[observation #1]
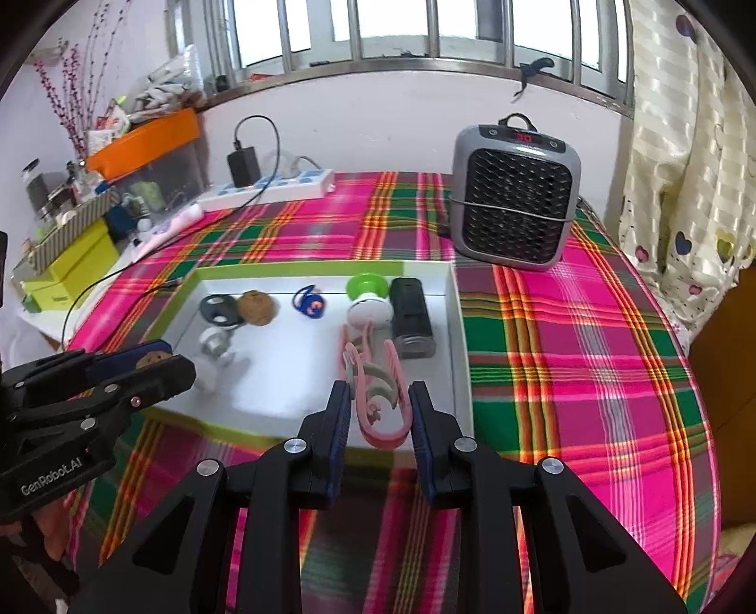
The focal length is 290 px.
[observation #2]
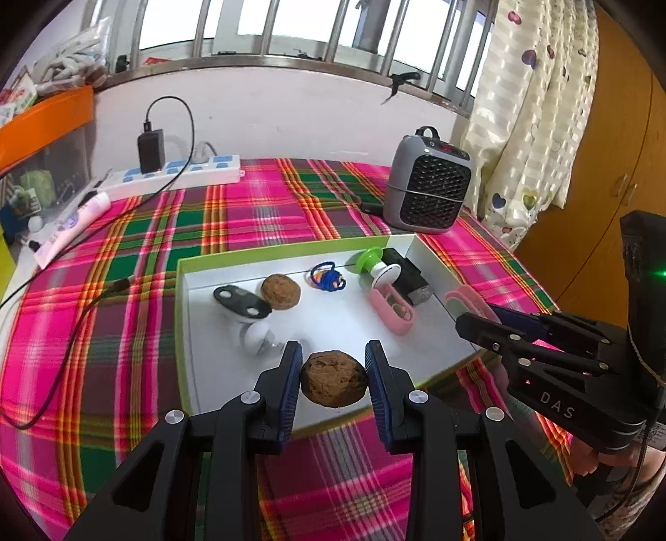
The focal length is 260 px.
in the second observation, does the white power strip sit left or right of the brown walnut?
Left
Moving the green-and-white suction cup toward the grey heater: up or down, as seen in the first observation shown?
Up
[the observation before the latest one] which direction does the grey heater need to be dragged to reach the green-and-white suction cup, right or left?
Left
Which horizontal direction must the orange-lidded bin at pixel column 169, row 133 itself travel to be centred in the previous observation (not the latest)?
Right
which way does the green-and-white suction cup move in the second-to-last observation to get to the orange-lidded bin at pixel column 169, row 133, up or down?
Up
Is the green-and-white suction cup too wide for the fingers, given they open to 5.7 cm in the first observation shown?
No
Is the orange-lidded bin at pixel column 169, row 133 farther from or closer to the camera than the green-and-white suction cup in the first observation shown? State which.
Farther
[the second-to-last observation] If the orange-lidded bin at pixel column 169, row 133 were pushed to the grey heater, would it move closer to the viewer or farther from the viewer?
Closer
